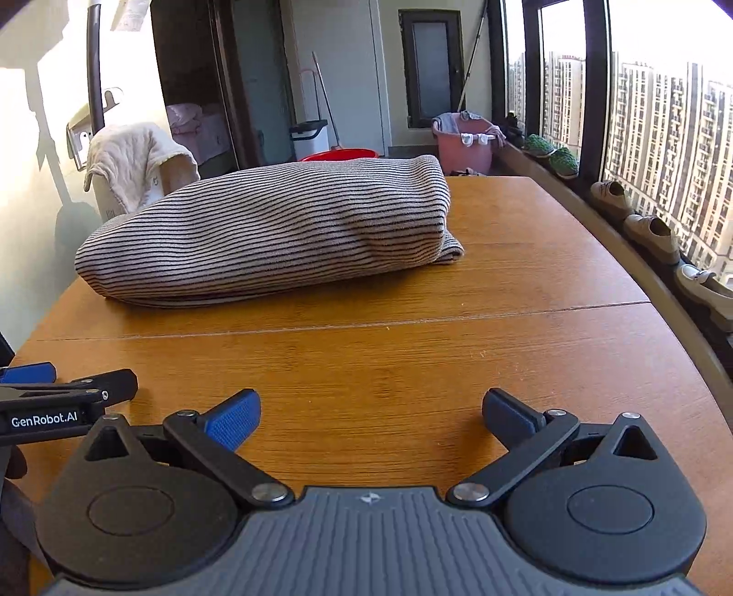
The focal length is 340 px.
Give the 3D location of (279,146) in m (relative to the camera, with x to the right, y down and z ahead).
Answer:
(-0.635, -1.153, 2.138)

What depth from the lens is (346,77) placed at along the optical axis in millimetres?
2005

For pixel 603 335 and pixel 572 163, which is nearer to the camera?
pixel 603 335

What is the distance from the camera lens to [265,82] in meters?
1.834

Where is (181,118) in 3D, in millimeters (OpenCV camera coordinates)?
(-1119, -1142, 1560)

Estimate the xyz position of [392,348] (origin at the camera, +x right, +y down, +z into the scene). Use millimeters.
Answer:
(12, 20, 188)

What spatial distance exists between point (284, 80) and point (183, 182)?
2076 millimetres

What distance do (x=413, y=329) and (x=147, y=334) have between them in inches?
7.60

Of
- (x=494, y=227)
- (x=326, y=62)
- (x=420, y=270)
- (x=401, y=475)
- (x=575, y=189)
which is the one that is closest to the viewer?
(x=401, y=475)

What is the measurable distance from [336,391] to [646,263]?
1015 mm

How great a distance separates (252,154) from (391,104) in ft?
3.885

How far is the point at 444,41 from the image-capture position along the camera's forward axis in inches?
71.69

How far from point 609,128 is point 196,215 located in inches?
54.99

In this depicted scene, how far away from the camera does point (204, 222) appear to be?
0.741 ft

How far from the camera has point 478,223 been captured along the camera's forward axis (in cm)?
29.5

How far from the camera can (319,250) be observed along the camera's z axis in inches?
8.17

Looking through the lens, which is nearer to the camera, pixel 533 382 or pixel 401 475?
pixel 401 475

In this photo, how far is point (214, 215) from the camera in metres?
0.226

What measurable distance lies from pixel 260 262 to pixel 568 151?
1550 millimetres

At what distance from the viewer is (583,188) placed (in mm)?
1107

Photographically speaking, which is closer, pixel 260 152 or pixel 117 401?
pixel 117 401

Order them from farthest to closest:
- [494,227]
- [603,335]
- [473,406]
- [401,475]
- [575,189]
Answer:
[575,189] > [494,227] > [603,335] > [473,406] > [401,475]

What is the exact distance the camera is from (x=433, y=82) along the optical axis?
6.710 ft
